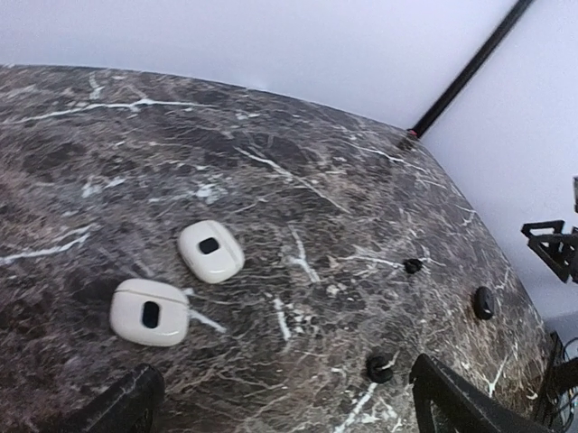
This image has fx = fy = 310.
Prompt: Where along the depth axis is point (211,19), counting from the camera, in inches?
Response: 15.8in

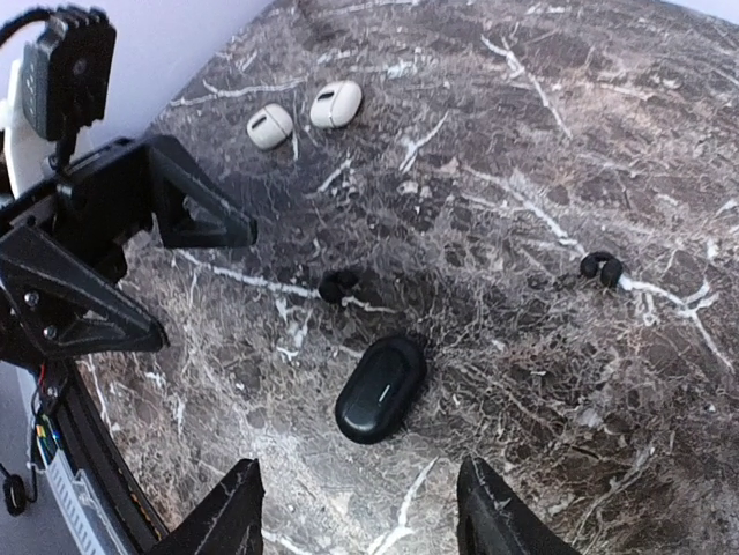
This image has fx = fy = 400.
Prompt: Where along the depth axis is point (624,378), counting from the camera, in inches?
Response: 7.2in

